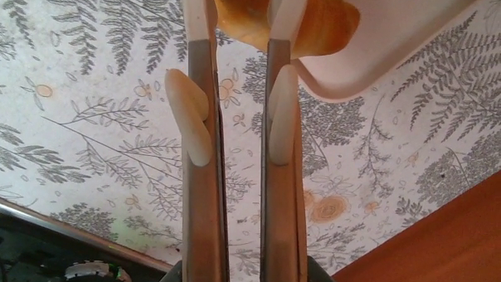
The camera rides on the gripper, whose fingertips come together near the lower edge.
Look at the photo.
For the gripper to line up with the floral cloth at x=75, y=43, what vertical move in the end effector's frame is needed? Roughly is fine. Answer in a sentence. Move 52 mm up.
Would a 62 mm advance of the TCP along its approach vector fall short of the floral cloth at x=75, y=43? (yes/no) Yes.
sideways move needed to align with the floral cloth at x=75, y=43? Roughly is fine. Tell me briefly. About 92 mm left, I think.
